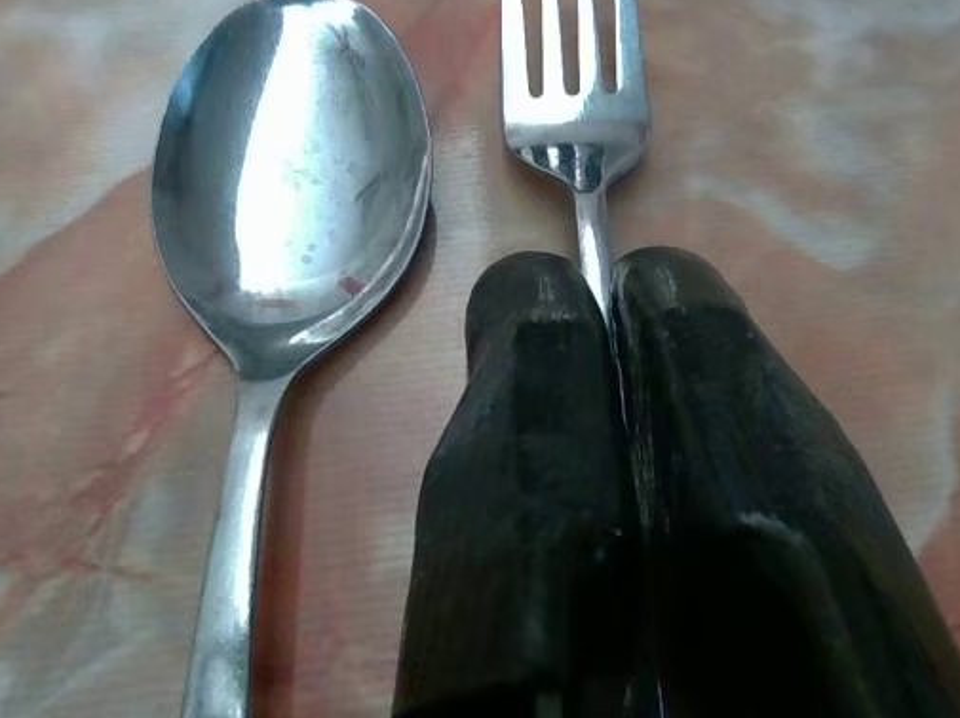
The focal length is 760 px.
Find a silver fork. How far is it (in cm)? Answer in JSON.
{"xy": [586, 135], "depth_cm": 12.8}
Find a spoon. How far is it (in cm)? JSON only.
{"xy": [293, 145], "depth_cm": 10.7}
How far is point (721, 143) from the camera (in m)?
0.127
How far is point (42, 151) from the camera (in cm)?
12.7
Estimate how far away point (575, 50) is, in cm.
14.7
